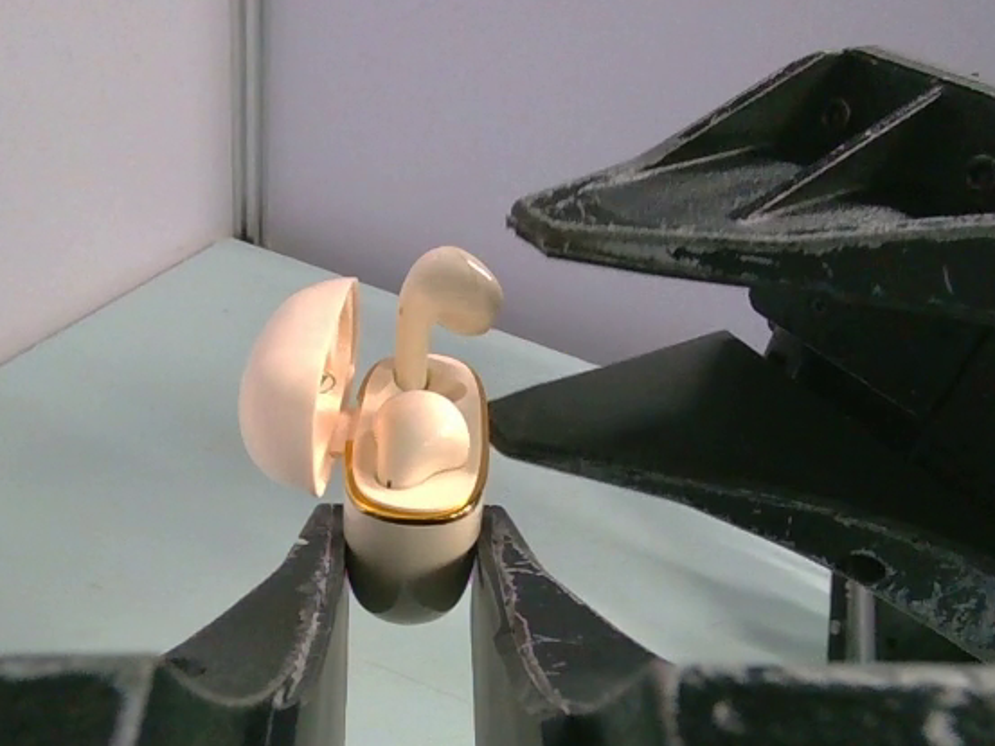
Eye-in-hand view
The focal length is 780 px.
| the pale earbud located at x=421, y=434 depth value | 4.6 in |
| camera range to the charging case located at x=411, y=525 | 4.5 in |
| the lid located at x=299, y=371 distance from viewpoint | 4.4 in |
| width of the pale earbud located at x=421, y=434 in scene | 0.6 in |
